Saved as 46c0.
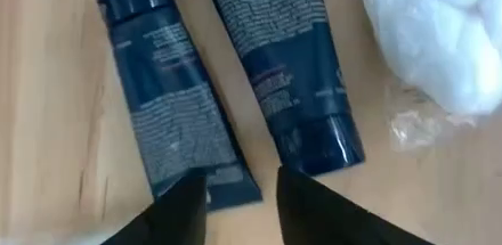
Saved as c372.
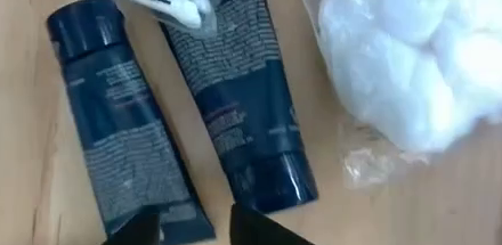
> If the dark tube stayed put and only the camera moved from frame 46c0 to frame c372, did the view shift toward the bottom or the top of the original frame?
The top.
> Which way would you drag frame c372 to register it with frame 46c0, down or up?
Up.
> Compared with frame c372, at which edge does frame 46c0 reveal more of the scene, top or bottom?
Bottom.
